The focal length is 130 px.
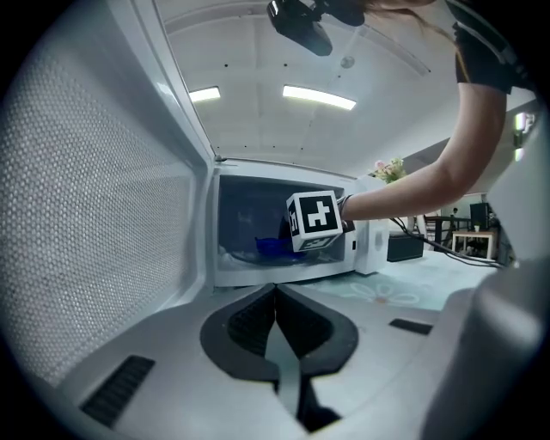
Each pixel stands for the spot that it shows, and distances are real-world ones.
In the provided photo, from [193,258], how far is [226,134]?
15.912 feet

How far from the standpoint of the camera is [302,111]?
109.15 inches

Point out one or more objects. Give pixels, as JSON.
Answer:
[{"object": "cloth", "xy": [274, 247]}]

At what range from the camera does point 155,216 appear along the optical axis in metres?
0.085

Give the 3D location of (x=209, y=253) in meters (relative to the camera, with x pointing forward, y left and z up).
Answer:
(0.187, 0.103, -0.053)

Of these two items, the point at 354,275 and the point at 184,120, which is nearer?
the point at 184,120

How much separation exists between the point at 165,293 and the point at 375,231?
394 mm

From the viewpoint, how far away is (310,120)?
3.095 m

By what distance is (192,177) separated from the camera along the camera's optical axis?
0.145 meters

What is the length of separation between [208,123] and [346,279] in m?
4.653

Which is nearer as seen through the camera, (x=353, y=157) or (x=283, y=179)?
(x=283, y=179)

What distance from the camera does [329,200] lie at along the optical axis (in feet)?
0.597

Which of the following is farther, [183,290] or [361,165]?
[361,165]

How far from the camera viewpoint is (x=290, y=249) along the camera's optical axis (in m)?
0.307

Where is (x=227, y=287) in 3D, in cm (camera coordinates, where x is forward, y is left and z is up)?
(22.6, 9.2, -13.0)

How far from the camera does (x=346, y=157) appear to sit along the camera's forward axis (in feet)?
12.492

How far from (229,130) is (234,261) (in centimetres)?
461.6

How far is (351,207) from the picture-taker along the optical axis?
206 millimetres
